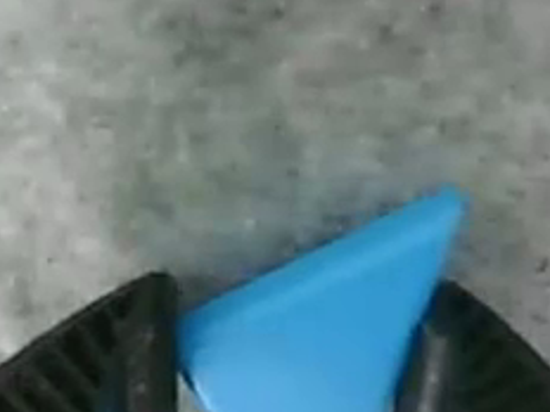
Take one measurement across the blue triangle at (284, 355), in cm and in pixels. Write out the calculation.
Real size ≈ 2.5 cm
Edges: (182, 319), (394, 395)
Apparent size = √((394 − 182)² + (395 − 319)²) = 225 px
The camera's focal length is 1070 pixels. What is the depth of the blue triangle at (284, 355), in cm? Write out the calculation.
Distance from the camera = focal length × real size / apparent size = 1070 × 2.5 / 225 = 11.9 cm
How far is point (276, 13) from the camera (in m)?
0.105
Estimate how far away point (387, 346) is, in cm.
11.7
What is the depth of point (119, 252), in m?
0.116
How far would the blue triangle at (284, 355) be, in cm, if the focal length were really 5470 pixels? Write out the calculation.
Distance from the camera = focal length × real size / apparent size = 5470 × 2.5 / 225 = 60.8 cm
